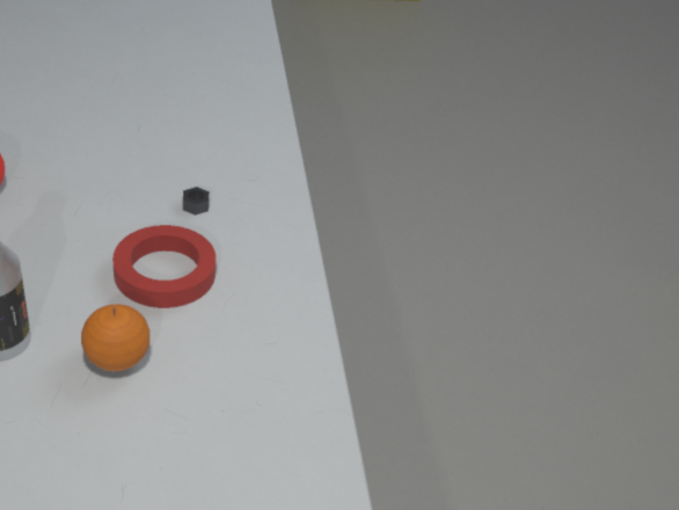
The camera depth at the nut at column 196, row 201 is one hundred eight centimetres.
The point at column 396, row 192 appears at a camera distance of two hundred forty-three centimetres.
Of the point at column 300, row 381 and the point at column 88, row 157, the one sitting further away is the point at column 88, row 157.
Depth-wise, the point at column 374, row 293 exceeds the point at column 22, row 292 by one hundred twenty-six centimetres.
The range from the camera to the point at column 111, row 323 is eighty-four centimetres.
The distance separating the point at column 88, row 157 and the nut at column 196, row 201 is roughly eighteen centimetres.
